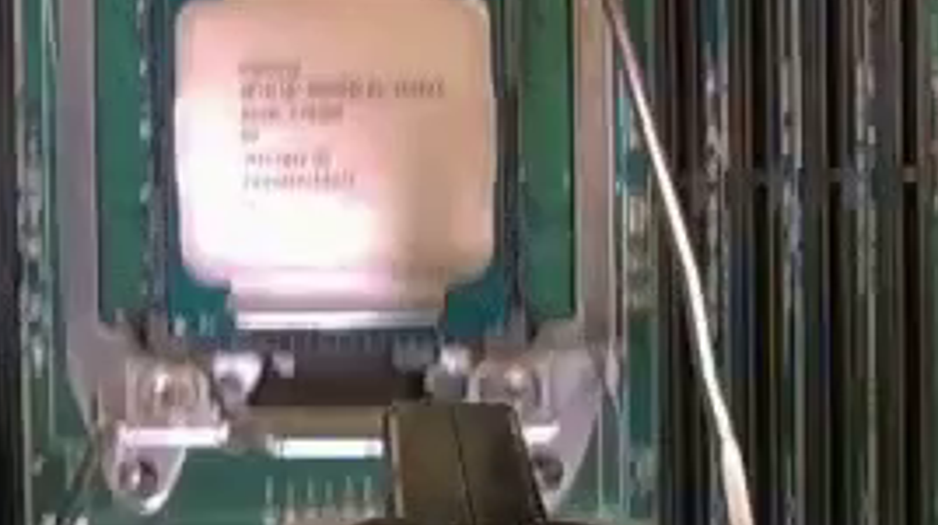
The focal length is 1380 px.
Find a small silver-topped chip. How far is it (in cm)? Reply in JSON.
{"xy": [330, 78], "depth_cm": 18.2}
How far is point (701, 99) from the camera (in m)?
0.19
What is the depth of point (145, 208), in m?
0.19
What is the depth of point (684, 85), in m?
0.19
